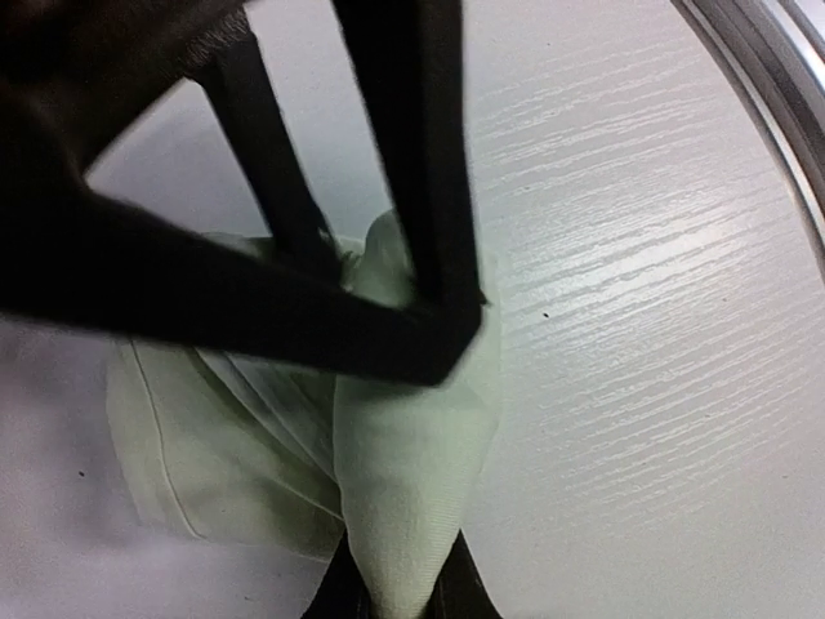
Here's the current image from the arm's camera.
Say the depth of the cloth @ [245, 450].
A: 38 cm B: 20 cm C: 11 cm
C
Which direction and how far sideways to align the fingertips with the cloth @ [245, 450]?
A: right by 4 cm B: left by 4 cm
B
